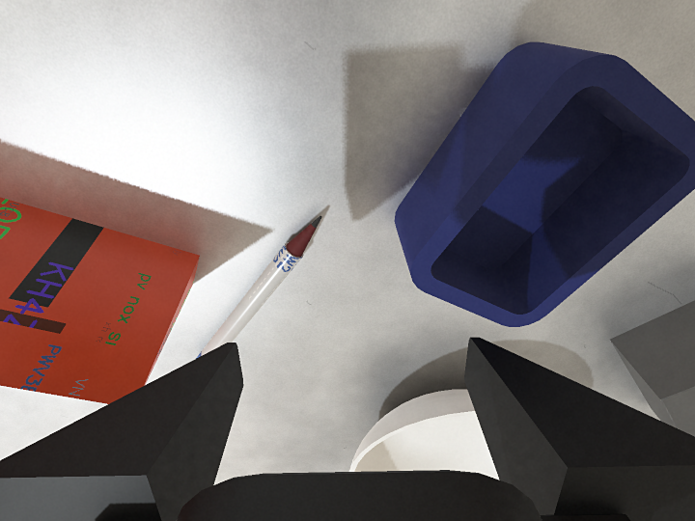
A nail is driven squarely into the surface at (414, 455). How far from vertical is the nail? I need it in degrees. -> 29
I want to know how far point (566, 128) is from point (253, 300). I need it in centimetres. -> 14
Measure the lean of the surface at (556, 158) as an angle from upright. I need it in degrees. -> 90
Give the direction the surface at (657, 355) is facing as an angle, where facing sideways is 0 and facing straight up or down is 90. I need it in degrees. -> 0
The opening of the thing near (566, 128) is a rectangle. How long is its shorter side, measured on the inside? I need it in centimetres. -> 5
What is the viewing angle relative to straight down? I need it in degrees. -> 36
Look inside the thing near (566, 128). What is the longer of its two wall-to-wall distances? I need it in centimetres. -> 7
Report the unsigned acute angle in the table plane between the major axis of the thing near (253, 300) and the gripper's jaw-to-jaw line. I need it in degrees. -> 51
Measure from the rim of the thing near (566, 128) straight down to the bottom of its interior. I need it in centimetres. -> 3
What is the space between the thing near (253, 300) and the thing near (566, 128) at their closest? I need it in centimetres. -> 3
